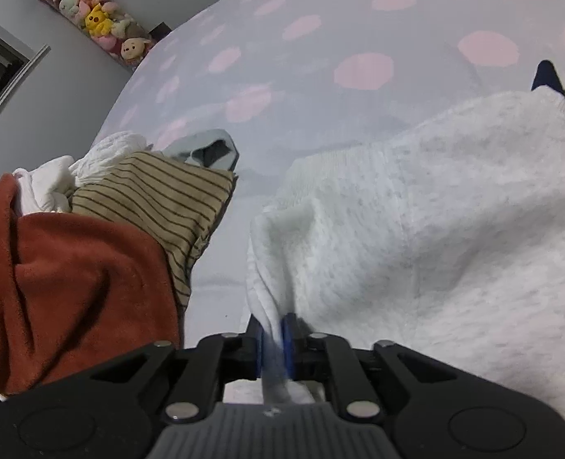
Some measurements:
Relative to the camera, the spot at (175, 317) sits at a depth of 24.7 centimeters.
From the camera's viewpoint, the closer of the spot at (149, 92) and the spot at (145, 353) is the spot at (145, 353).
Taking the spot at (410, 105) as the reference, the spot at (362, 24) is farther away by 8.5 centimeters.
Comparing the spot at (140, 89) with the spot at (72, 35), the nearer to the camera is the spot at (140, 89).
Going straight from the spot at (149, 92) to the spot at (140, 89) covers 9.3 centimeters.
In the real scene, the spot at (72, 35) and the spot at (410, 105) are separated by 189.8 centimeters, point to point.
